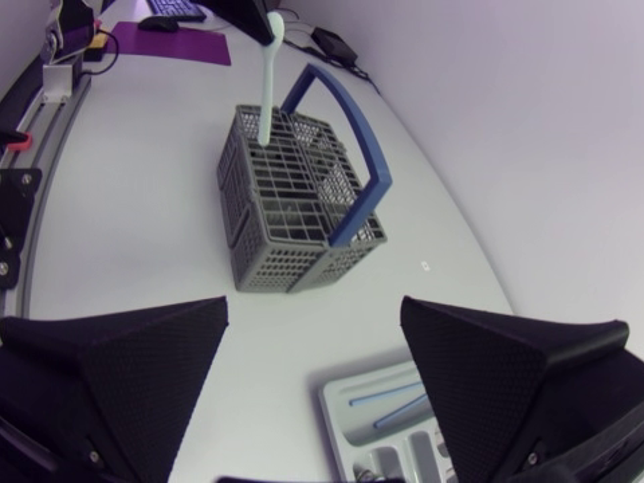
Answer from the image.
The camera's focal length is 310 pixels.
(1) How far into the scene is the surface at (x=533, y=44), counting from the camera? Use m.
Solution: It's roughly 0.515 metres from the lens.
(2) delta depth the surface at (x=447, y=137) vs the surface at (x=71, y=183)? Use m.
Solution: About 0.489 metres.
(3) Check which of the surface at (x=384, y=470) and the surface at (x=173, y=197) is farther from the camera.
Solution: The surface at (x=173, y=197) is the farther one.
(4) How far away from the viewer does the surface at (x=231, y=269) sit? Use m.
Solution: The depth is 0.366 metres.
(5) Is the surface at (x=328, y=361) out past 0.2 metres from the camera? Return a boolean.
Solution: True
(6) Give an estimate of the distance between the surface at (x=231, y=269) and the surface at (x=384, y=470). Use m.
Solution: I get 0.315 metres.
